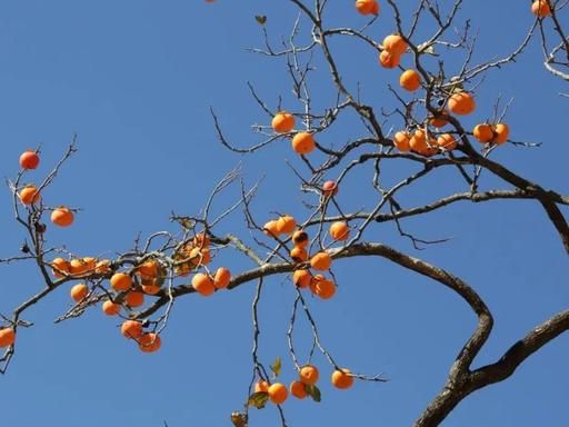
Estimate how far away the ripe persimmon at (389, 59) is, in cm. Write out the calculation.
Edge pixels: (378, 56), (399, 64)
Actual size ≈ 9.6 cm
Apparent size = √((399 - 378)² + (64 - 56)²) = 22 px
Focal length ≈ 950 px
Distance = focal length × actual size / apparent size = 950 × 9.6 / 22 = 414.5 cm
